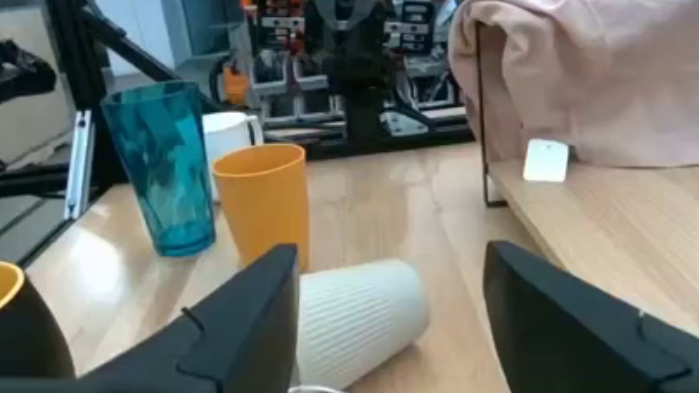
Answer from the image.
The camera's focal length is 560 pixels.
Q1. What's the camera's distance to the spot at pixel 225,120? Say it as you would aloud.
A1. sixty-four centimetres

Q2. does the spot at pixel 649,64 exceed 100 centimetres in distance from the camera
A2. nope

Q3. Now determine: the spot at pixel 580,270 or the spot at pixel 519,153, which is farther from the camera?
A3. the spot at pixel 519,153

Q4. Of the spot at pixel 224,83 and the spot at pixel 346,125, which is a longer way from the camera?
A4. the spot at pixel 224,83

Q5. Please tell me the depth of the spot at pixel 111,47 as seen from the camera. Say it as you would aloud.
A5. seventy centimetres

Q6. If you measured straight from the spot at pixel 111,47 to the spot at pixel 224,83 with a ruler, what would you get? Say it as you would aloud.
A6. three hundred seventy-seven centimetres

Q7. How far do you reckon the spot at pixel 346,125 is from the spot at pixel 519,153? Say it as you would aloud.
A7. twenty-eight centimetres

